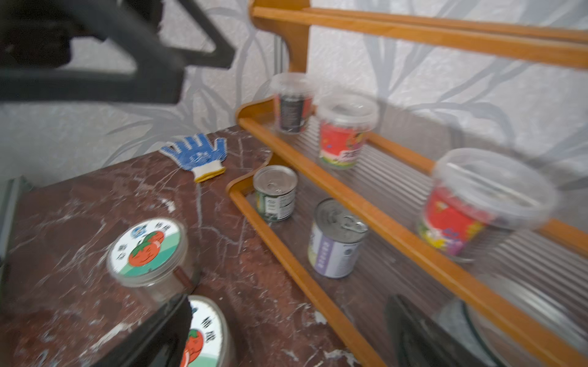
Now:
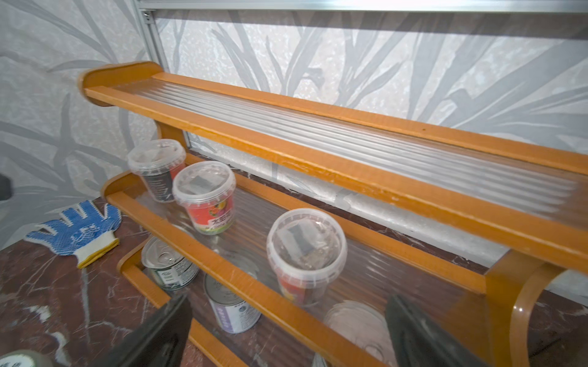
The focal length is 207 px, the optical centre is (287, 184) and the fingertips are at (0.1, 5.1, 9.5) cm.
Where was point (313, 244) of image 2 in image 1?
[501, 187]
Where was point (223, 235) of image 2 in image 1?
[342, 174]
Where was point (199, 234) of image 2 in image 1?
[323, 165]
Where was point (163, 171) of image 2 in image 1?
[300, 99]
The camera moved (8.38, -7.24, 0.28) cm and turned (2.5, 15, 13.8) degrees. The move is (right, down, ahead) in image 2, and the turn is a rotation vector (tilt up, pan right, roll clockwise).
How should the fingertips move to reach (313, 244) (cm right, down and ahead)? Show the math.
Same point in image 1: (501, 187)
Lens distortion: small
With the camera's turn undone = (501, 187) rotated by (-2.5, -15, -13.8) degrees = (408, 159)
Shift in x = 408 − 313 = 95 px
Pixels from centre = 408 − 287 = 121 px
Depth = (focal length × move right − pixels from centre × move ahead) / shift = (207 × 8.38 − 121 × 0.28) / 95 = (1734.66 − 33.88) / 95 = 1700.78 / 95 = 17.9 cm
Right of the camera ≈ 2.3 cm
Down from the camera ≈ 4.9 cm
Offset = (right, down, depth) − fingertips = (2.3, 4.9, 17.9) − (0.1, 5.1, 9.5) = (2.2, -0.2, 8.4) cm
Would closing now pinch that exact spot? no
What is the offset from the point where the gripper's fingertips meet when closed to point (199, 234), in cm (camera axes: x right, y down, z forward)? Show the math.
Same point in image 1: (323, 165)
Lens distortion: small
With the camera's turn undone = (323, 165) rotated by (-2.5, -15, -13.8) degrees = (264, 173)
Shift in x = 264 − 199 = 65 px
Pixels from centre = 264 − 287 = -23 px
Depth = (focal length × move right − pixels from centre × move ahead) / shift = (207 × 8.38 − (-23) × 0.28) / 65 = (1734.66 − (-6.44)) / 65 = 1741.1 / 65 = 26.8 cm
Right of the camera ≈ -11.4 cm
Down from the camera ≈ 6.0 cm
Offset = (right, down, depth) − fingertips = (-11.4, 6.0, 26.8) − (0.1, 5.1, 9.5) = (-11.5, 0.9, 17.3) cm
Would closing now pinch that exact spot? no
